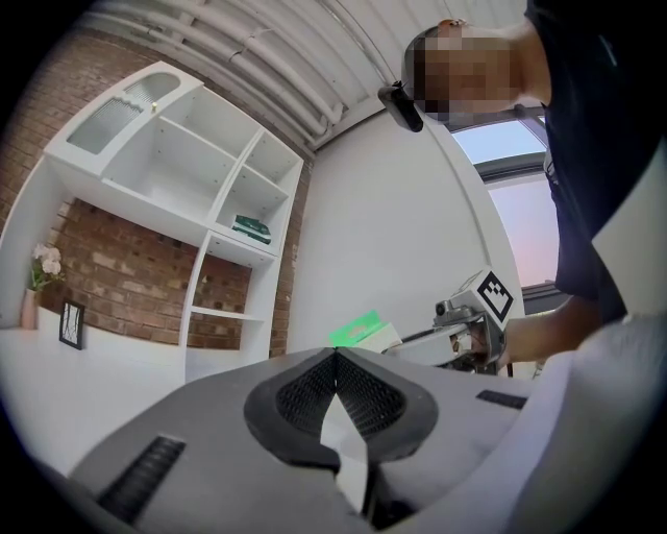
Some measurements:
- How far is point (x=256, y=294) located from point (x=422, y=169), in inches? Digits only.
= 42.5
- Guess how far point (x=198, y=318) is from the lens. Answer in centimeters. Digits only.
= 58.8
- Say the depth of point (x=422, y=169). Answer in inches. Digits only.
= 28.8
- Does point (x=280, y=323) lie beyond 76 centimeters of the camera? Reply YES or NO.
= YES
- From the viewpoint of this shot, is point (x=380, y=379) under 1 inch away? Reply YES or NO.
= NO
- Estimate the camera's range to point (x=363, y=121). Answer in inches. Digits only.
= 49.8
